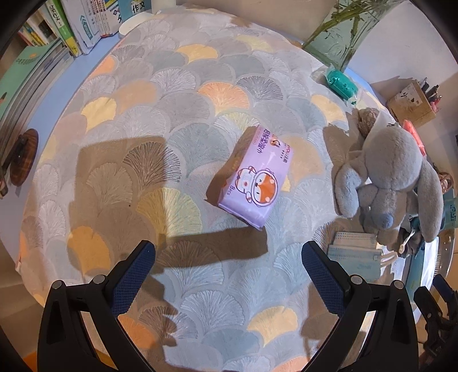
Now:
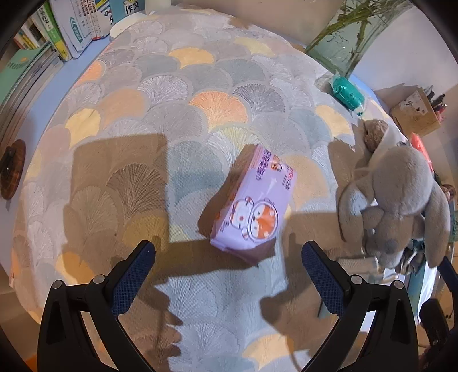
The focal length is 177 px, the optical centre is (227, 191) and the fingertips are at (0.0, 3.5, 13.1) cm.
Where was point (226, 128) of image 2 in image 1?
[230, 112]
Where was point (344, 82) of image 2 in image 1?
[338, 74]
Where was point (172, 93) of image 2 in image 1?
[182, 84]
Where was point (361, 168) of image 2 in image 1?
[355, 151]
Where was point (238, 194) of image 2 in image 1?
[242, 164]
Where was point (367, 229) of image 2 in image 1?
[363, 206]
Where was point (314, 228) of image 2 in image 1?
[311, 202]
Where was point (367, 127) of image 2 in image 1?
[360, 115]
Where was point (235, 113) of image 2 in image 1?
[238, 100]
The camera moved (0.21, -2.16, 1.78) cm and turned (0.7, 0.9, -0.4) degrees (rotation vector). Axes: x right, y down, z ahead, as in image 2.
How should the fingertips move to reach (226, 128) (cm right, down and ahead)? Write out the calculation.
Match in image 1: (230, 112)
Lens distortion: too large to triangulate
Estimated depth ~ 15.2 cm
Right of the camera ~ -0.1 cm
Down from the camera ~ -5.7 cm
Offset = (right, down, depth) - fingertips = (-0.1, -5.7, 15.2) - (0.0, 3.5, 13.1) = (-0.1, -9.2, 2.1) cm
If I closed now, would that point be between the fingertips? no
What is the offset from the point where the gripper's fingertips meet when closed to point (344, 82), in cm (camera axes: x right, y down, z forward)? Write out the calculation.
Match in image 1: (338, 74)
Lens distortion: too large to triangulate
Estimated depth ~ 17.3 cm
Right of the camera ~ 16.6 cm
Down from the camera ~ -15.4 cm
Offset = (right, down, depth) - fingertips = (16.6, -15.4, 17.3) - (0.0, 3.5, 13.1) = (16.6, -18.9, 4.2) cm
If I closed now, would that point be between the fingertips? no
